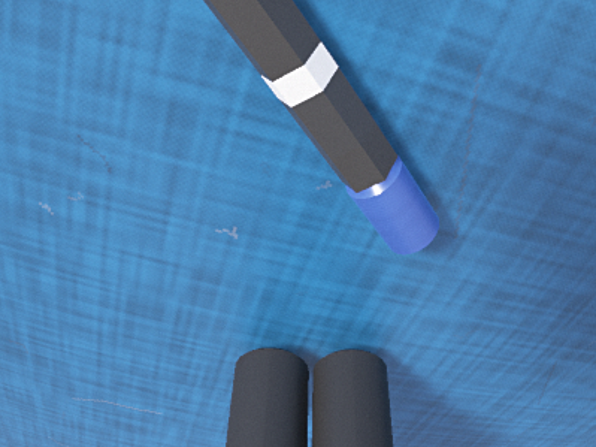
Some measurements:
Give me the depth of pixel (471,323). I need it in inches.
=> 4 inches, roughly.
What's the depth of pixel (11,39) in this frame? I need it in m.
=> 0.06 meters.
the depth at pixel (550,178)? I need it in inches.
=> Roughly 3 inches from the viewpoint.
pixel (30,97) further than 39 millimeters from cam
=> yes
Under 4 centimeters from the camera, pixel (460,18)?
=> no
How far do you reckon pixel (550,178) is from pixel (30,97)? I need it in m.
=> Around 0.07 meters, point to point.
